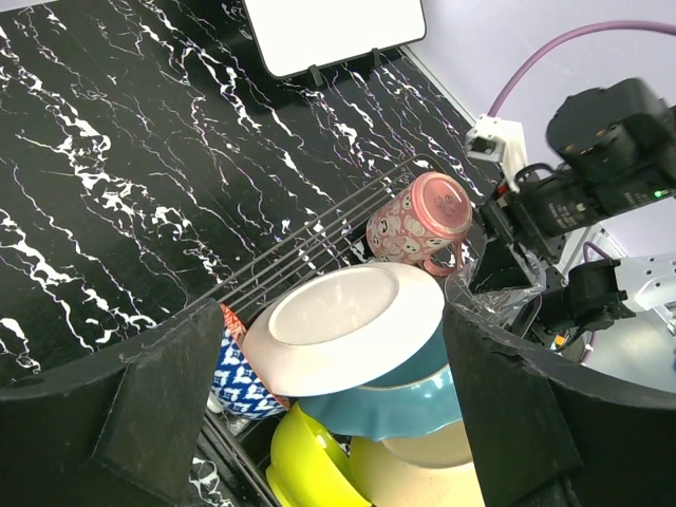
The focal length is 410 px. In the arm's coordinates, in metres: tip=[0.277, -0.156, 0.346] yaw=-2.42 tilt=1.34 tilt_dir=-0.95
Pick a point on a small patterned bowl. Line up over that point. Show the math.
Small patterned bowl: pixel (238, 388)
Where the gripper would land: (229, 389)
Gap right in the picture ~ 0.007 m
Gap up in the picture ~ 0.000 m
Picture right, in the arm's axes = (cos(yaw), sin(yaw)) = (cos(-2.42), sin(-2.42)) = (-0.751, -0.661)
Picture up, in the arm's axes = (-sin(yaw), cos(yaw)) = (0.661, -0.751)
Move = gap right * picture right + gap up * picture up = 0.007 * (-0.751, -0.661) + 0.000 * (0.661, -0.751) = (-0.005, -0.005) m
Target = tip + move = (0.277, -0.156) + (-0.005, -0.005) = (0.272, -0.161) m
Distance to move = sqrt((-0.005)**2 + (-0.005)**2) = 0.007 m
Lined up before moving (within 0.02 m)? 0.007 < 0.02, so yes
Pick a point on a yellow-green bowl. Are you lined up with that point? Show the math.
Yellow-green bowl: pixel (308, 472)
Where the gripper would land: (229, 389)
Gap right in the picture ~ 0.071 m
Gap up in the picture ~ -0.061 m
Picture right, in the arm's axes = (cos(yaw), sin(yaw)) = (cos(-2.42), sin(-2.42)) = (-0.751, -0.661)
Picture up, in the arm's axes = (-sin(yaw), cos(yaw)) = (0.661, -0.751)
Move = gap right * picture right + gap up * picture up = 0.071 * (-0.751, -0.661) + (-0.061) * (0.661, -0.751) = (-0.094, -0.001) m
Target = tip + move = (0.277, -0.156) + (-0.094, -0.001) = (0.183, -0.157) m
Distance to move = sqrt((-0.094)**2 + (-0.001)**2) = 0.094 m
Lined up (within 0.02 m)? 0.094 >= 0.02, so no
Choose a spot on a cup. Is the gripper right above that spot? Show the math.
Cup: pixel (428, 219)
Where the gripper would land: (229, 389)
Gap right in the picture ~ 0.193 m
Gap up in the picture ~ 0.194 m
Picture right, in the arm's axes = (cos(yaw), sin(yaw)) = (cos(-2.42), sin(-2.42)) = (-0.751, -0.661)
Picture up, in the arm's axes = (-sin(yaw), cos(yaw)) = (0.661, -0.751)
Move = gap right * picture right + gap up * picture up = 0.193 * (-0.751, -0.661) + 0.194 * (0.661, -0.751) = (-0.017, -0.273) m
Target = tip + move = (0.277, -0.156) + (-0.017, -0.273) = (0.260, -0.429) m
Distance to move = sqrt((-0.017)**2 + (-0.273)**2) = 0.274 m
Lined up (within 0.02 m)? 0.274 >= 0.02, so no
